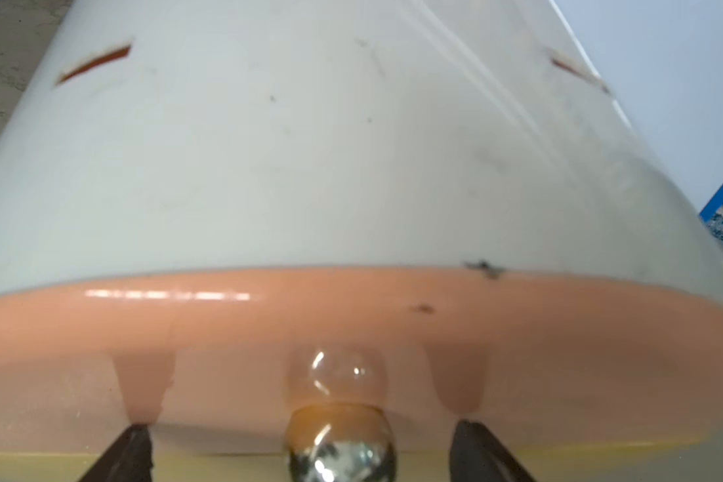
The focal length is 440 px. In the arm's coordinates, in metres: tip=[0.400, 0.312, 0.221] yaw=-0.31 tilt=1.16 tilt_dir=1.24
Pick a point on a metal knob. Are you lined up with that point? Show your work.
Metal knob: at (340, 442)
Where the gripper would land if it went straight down: (307, 452)
Gap right in the picture ~ 0.005 m
Gap up in the picture ~ -0.003 m
Picture right, in the arm's axes = (cos(yaw), sin(yaw)) = (cos(-0.31), sin(-0.31)) = (0.952, -0.305)
Picture up, in the arm's axes = (-sin(yaw), cos(yaw)) = (0.305, 0.952)
Move = gap right * picture right + gap up * picture up = 0.005 * (0.952, -0.305) + (-0.003) * (0.305, 0.952) = (0.004, -0.004) m
Target = tip + move = (0.400, 0.312) + (0.004, -0.004) = (0.404, 0.308) m
Distance to move = sqrt(0.004**2 + (-0.004)**2) = 0.006 m
Lined up (within 0.02 m)? 0.006 < 0.02, so yes
